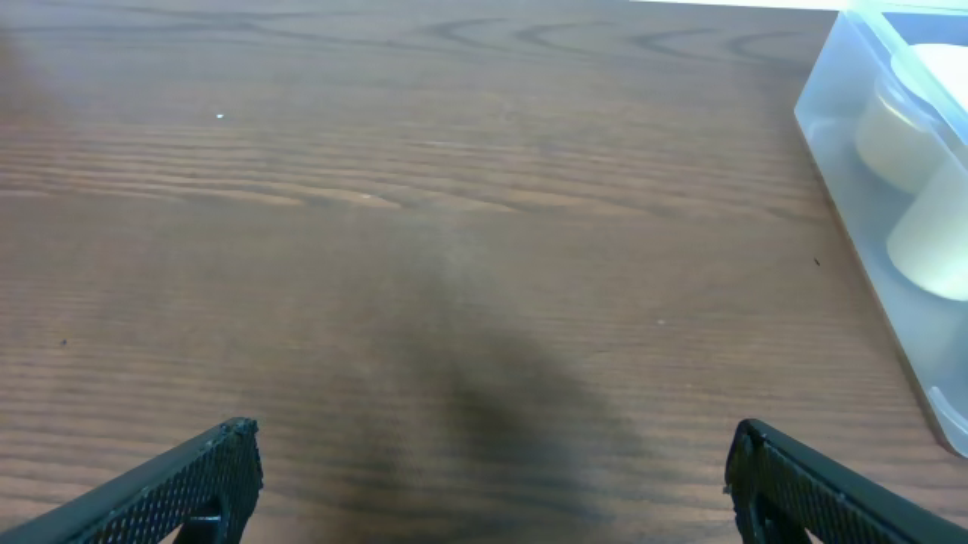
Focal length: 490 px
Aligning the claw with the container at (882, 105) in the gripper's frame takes 22.9 cm right and 3.6 cm up.
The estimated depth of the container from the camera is 28.1 cm.
